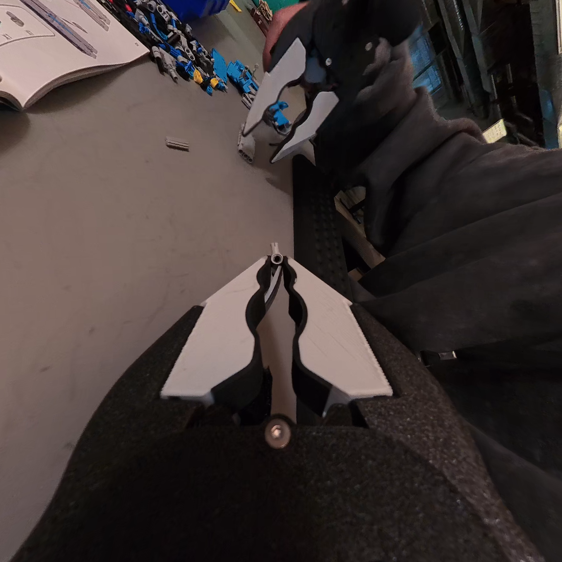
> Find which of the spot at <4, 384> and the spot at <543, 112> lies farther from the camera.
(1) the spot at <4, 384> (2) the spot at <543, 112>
(2) the spot at <543, 112>
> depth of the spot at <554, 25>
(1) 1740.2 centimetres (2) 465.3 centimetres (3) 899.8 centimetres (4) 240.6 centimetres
(4) 240.6 centimetres
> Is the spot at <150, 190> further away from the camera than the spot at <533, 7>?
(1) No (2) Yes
(1) No
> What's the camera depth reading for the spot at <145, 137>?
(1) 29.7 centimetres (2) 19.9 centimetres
(2) 19.9 centimetres
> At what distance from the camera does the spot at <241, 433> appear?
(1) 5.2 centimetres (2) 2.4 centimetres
(1) 5.2 centimetres
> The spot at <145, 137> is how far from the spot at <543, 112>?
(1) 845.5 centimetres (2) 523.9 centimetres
(2) 523.9 centimetres
